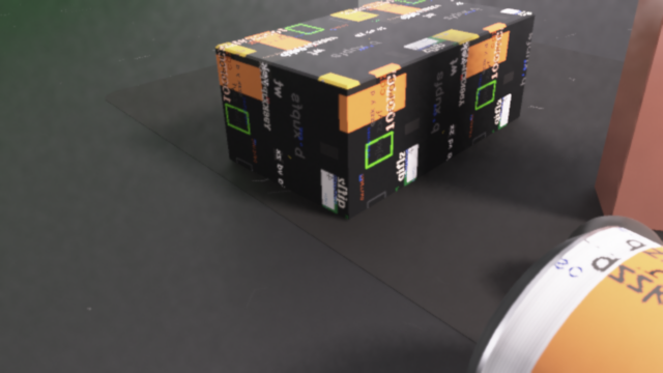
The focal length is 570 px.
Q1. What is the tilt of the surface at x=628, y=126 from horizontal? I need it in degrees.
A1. 89

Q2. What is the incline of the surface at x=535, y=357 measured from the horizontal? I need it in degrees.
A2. 51

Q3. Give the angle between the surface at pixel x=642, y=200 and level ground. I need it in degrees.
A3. 90

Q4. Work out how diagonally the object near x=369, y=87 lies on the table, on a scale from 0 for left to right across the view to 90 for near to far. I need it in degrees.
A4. 46

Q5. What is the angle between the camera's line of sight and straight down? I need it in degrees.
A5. 60

